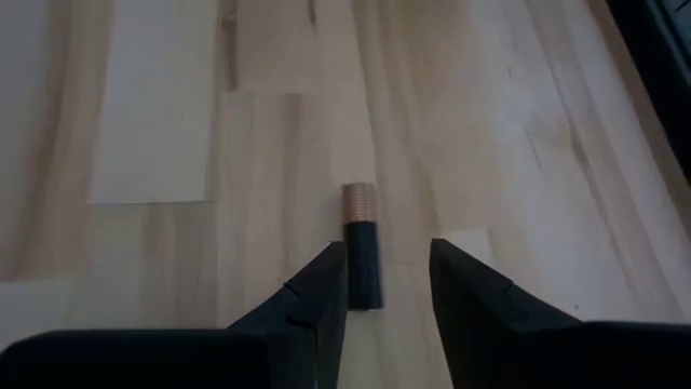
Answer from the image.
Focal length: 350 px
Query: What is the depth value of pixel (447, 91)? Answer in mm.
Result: Its depth is about 178 millimeters.
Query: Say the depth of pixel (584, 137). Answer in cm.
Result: Roughly 18.6 centimeters from the viewpoint.
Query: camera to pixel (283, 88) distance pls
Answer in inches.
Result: Approximately 6.3 inches.
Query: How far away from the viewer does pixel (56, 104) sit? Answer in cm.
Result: Estimated at 13.7 centimeters.
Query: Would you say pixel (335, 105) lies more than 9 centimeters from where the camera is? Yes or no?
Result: yes
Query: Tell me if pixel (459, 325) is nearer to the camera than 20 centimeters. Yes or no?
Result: yes
